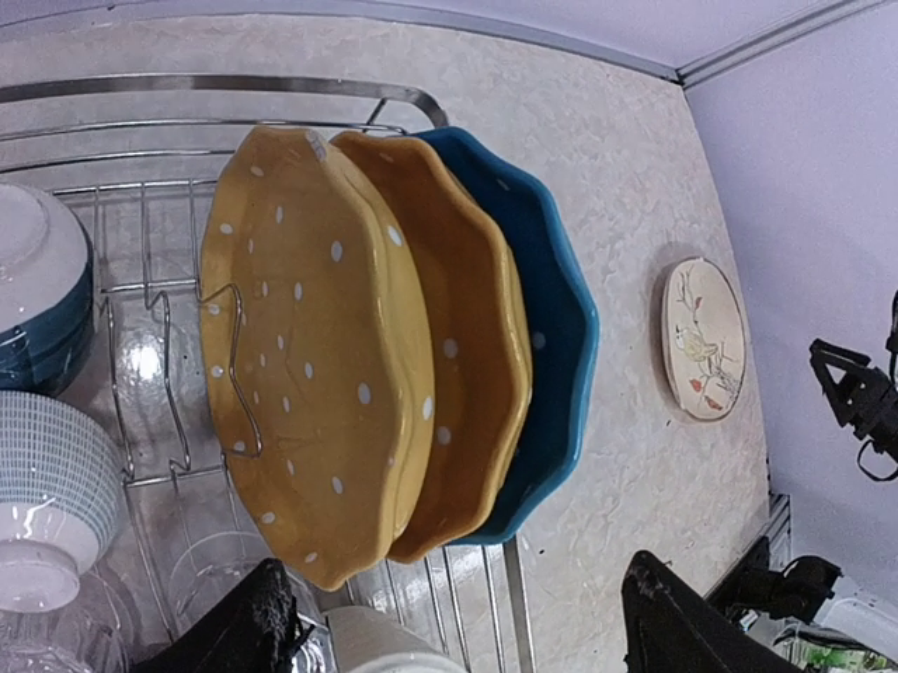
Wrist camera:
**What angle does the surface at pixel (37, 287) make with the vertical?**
58°

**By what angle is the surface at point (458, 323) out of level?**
80°

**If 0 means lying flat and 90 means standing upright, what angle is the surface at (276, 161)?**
86°

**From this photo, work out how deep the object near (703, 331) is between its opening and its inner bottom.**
1.5 centimetres

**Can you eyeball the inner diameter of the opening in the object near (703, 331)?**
17.7 centimetres

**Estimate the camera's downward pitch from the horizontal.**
58°

